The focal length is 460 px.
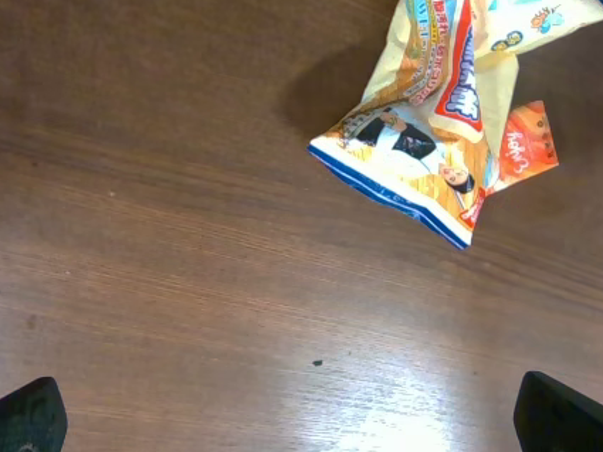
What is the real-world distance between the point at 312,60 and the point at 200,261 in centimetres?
16.6

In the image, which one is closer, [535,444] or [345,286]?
[535,444]

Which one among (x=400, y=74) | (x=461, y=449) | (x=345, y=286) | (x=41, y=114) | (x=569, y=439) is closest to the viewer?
(x=569, y=439)

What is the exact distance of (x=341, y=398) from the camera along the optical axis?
38.5 centimetres

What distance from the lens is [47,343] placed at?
0.32 metres

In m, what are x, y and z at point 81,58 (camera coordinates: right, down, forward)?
(-0.143, -0.108, 0.297)

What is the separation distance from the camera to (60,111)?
29.9 centimetres

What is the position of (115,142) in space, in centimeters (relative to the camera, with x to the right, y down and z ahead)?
(-12.6, -5.7, 31.0)

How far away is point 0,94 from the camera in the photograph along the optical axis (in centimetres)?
29.0

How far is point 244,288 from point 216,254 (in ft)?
0.11

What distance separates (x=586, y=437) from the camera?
73mm

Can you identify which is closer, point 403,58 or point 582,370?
point 403,58

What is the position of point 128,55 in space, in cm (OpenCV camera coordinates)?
(-11.4, -11.2, 30.3)

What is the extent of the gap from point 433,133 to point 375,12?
0.360ft

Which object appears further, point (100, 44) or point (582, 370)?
point (582, 370)

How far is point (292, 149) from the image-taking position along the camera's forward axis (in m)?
0.34

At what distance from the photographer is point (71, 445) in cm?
34.0

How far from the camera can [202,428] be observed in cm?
36.2

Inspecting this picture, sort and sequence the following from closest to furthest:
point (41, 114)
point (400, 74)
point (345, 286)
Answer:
point (41, 114), point (400, 74), point (345, 286)

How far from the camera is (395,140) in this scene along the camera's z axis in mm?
294

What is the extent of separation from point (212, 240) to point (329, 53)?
0.522 ft

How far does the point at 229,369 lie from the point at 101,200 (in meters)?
0.16

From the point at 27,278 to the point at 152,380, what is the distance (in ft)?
0.38
